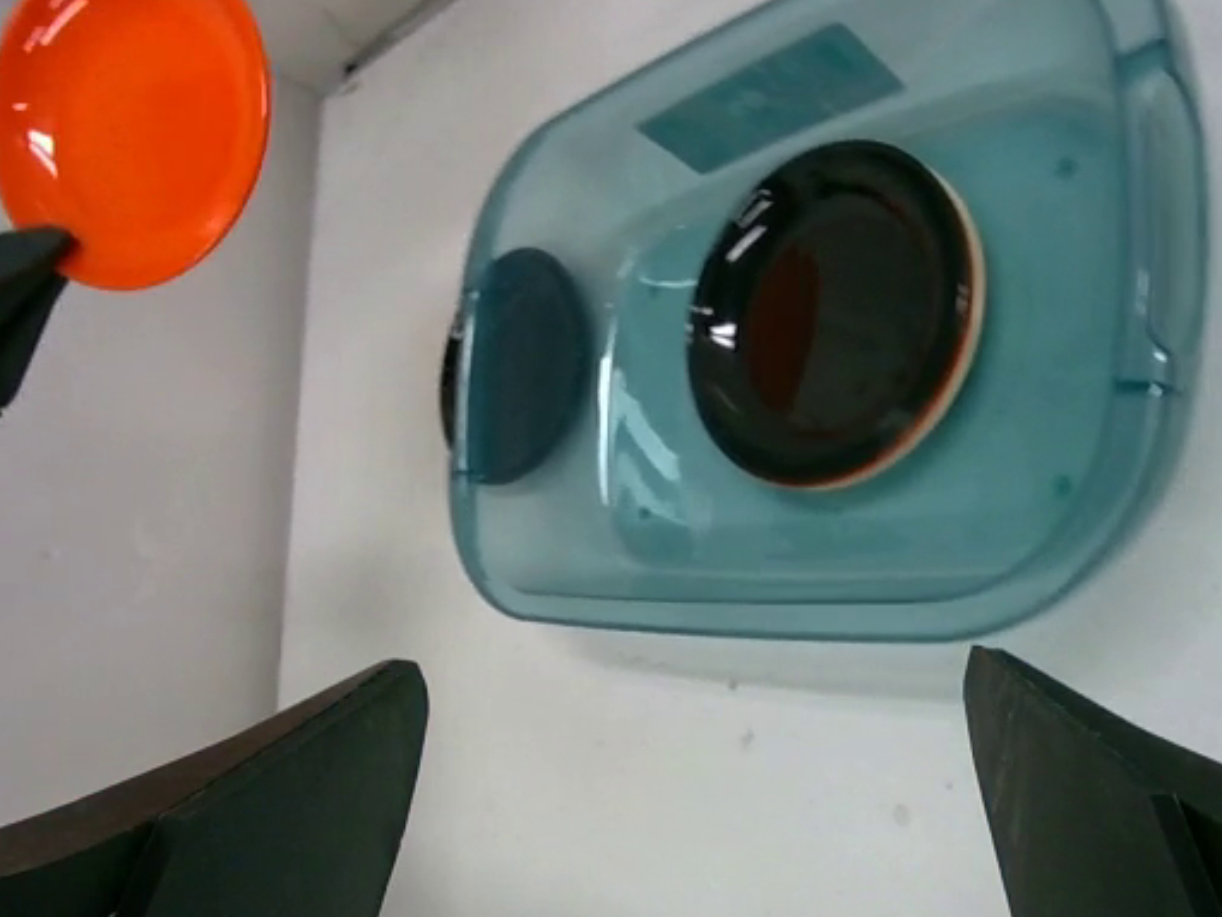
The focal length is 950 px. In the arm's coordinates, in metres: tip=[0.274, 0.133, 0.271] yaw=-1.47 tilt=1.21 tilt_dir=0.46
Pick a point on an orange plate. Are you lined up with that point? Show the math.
Orange plate: pixel (128, 94)
Spot straight below the gripper: (1198, 705)
Error right in the image ≈ -0.324 m
Error up in the image ≈ 0.263 m
Image right, in the arm's axes = (cos(yaw), sin(yaw)) = (cos(-1.47), sin(-1.47)) = (0.101, -0.995)
Image up, in the arm's axes = (-sin(yaw), cos(yaw)) = (0.995, 0.101)
Move = error right * image right + error up * image up = -0.324 * (0.101, -0.995) + 0.263 * (0.995, 0.101) = (0.229, 0.349) m
Target = tip + move = (0.274, 0.133) + (0.229, 0.349) = (0.503, 0.482) m
Distance to move = sqrt(0.229^2 + 0.349^2) = 0.417 m
Lined up (within 0.02 m)? 0.417 >= 0.02, so no
